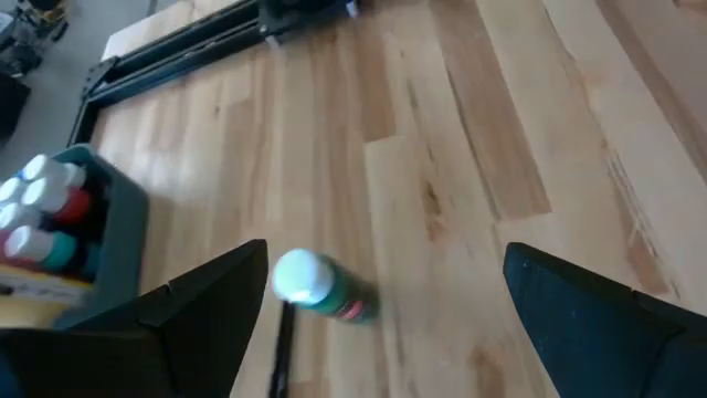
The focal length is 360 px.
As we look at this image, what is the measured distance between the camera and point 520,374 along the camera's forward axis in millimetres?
218

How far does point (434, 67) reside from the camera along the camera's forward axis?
34.1 centimetres

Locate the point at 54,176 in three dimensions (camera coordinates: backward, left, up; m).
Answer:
(-0.333, 0.283, 0.024)

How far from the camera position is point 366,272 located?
282 millimetres

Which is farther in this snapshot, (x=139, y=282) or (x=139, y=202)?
(x=139, y=202)

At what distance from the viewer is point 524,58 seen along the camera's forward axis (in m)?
0.309

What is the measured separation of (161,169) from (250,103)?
5.28 inches

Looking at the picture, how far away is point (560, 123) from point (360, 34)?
0.234 meters

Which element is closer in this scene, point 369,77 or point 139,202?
point 369,77

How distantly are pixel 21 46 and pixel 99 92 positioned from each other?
3.566m

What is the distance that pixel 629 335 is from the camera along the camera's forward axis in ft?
0.211

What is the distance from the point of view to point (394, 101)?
0.342 m

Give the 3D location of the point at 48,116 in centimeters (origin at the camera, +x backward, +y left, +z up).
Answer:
(-253.8, 220.7, 61.1)

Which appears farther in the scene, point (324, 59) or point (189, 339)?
point (324, 59)

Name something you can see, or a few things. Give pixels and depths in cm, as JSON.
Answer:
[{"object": "green bottle", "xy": [322, 289], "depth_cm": 19.2}]

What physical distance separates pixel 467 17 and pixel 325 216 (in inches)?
9.49

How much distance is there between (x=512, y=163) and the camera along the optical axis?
27.4 cm

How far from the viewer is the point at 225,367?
0.082 m
